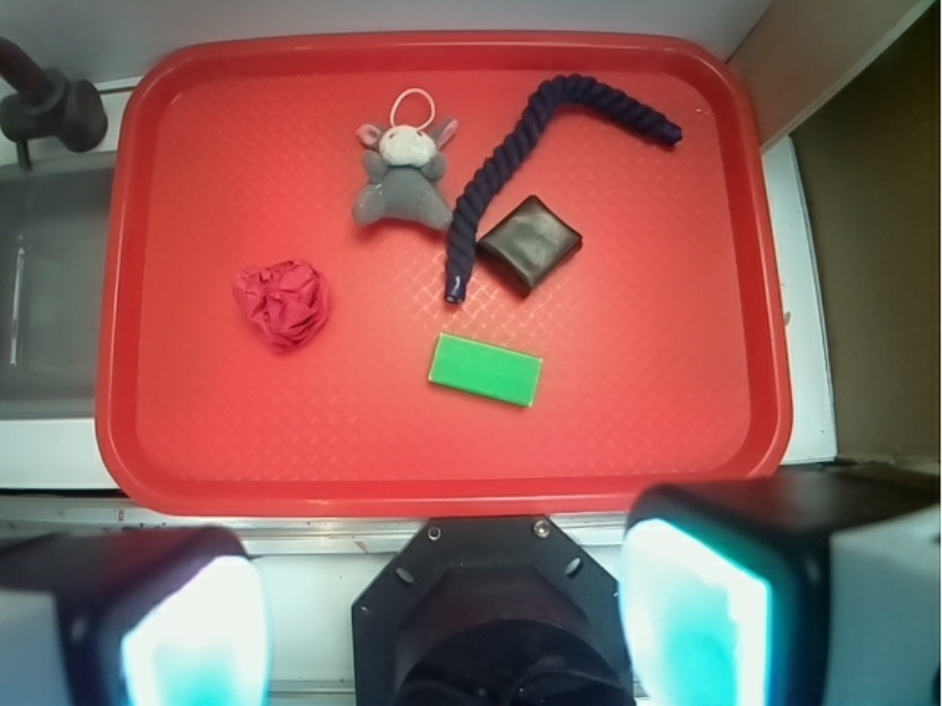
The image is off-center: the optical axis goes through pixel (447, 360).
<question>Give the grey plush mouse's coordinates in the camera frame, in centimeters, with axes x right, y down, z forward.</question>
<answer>(-2.5, -10.2, 26.5)</answer>
